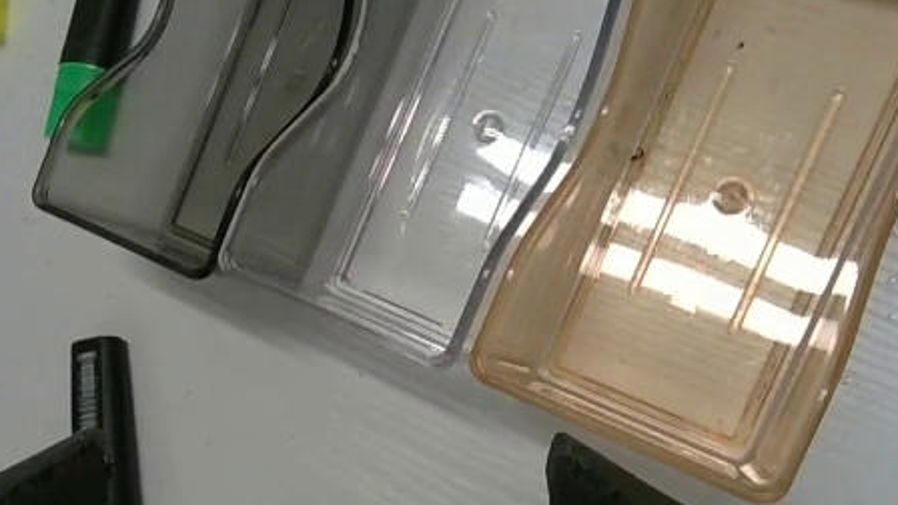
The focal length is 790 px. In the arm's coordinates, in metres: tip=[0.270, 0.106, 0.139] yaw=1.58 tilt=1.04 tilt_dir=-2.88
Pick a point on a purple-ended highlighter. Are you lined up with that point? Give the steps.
Purple-ended highlighter: at (99, 359)
Where the gripper would land if lowered vertically: (487, 447)
Error right in the picture ≈ -0.157 m
Error up in the picture ≈ 0.033 m
Picture right, in the arm's axes = (cos(yaw), sin(yaw)) = (cos(1.58), sin(1.58)) = (-0.009, 1.000)
Picture up, in the arm's axes = (-sin(yaw), cos(yaw)) = (-1.000, -0.009)
Move = error right × picture right + error up × picture up = -0.157 × (-0.009, 1.000) + 0.033 × (-1.000, -0.009) = (-0.032, -0.157) m
Goal = tip + move = (0.270, 0.106) + (-0.032, -0.157) = (0.238, -0.051) m
Distance to move = √((-0.032)² + (-0.157)²) = 0.160 m
Lined up (within 0.02 m)? 0.160 ≥ 0.02, so no
